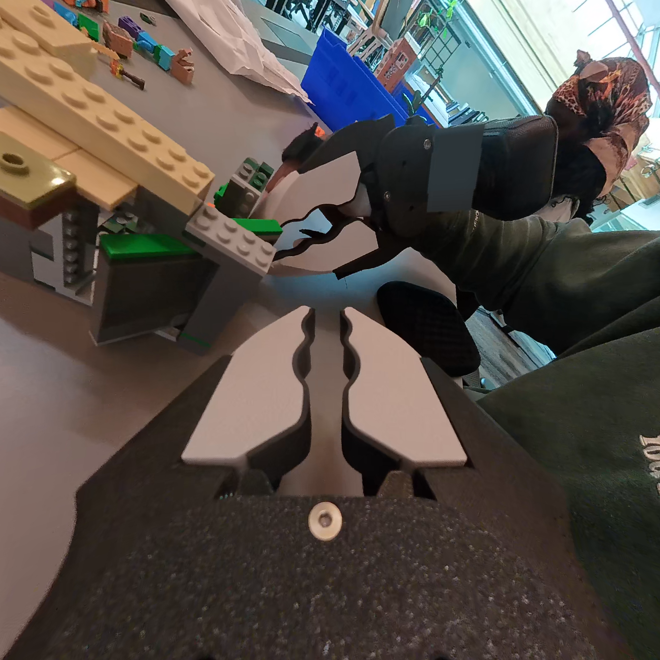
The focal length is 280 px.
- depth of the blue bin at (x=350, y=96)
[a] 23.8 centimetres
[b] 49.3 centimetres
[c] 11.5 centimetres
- [b]
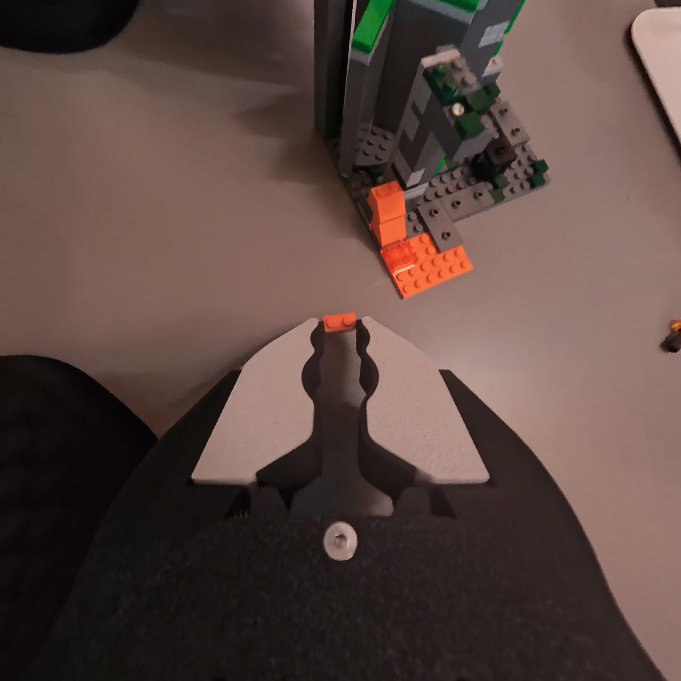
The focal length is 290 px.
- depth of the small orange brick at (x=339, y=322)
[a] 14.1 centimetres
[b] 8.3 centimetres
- [a]
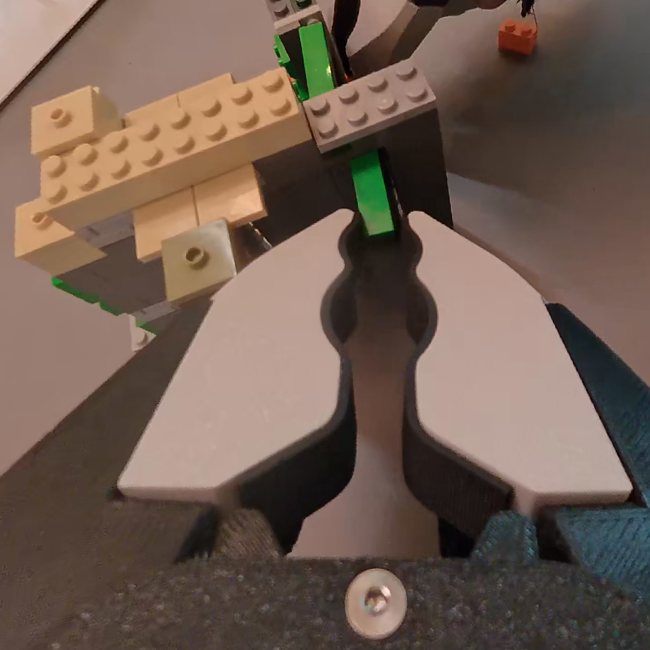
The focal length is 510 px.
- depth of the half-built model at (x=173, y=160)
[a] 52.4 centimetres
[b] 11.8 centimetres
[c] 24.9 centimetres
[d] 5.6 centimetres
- [b]
